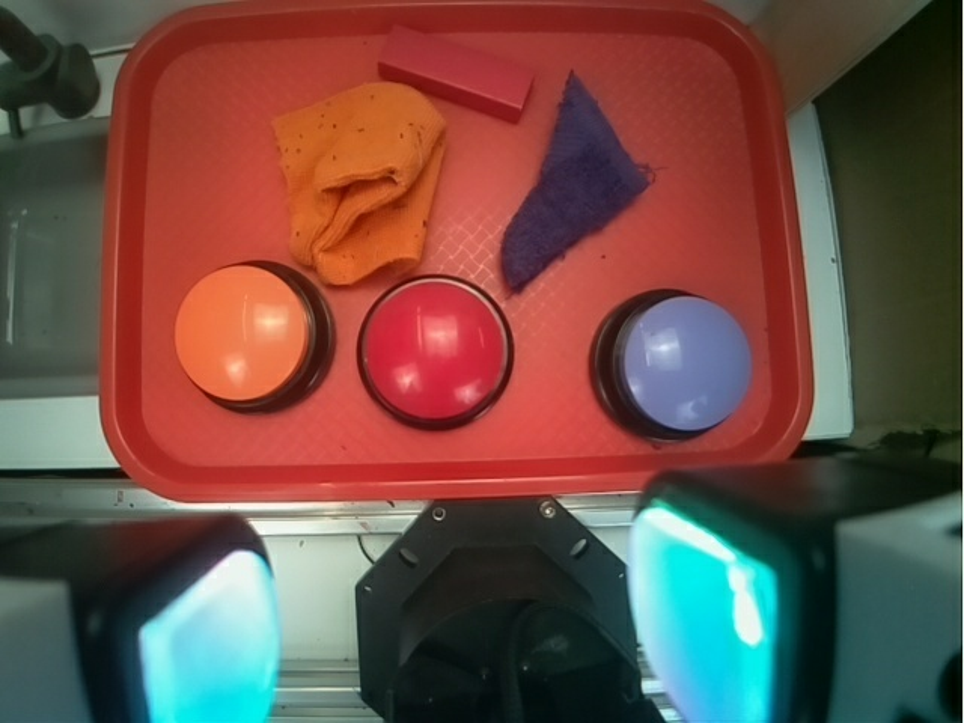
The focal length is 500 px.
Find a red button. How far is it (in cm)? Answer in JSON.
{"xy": [434, 351], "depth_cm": 27.6}
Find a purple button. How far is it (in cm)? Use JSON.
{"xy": [681, 362], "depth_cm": 26.9}
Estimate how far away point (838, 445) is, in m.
0.318
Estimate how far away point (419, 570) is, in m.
0.281
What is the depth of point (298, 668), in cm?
30.2
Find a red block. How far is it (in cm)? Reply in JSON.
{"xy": [455, 71], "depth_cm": 30.8}
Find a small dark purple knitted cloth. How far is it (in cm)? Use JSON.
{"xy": [568, 184], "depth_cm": 31.3}
